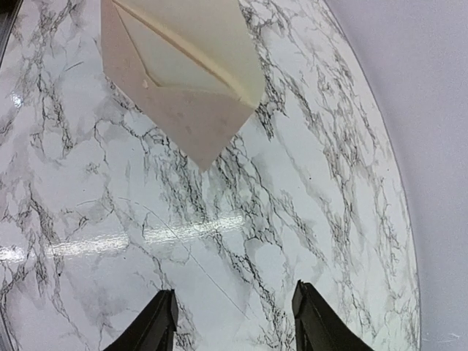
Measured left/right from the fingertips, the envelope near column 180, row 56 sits 0.029m left.
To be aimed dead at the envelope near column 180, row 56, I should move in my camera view up.
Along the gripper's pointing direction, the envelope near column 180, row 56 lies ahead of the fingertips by 0.096m.
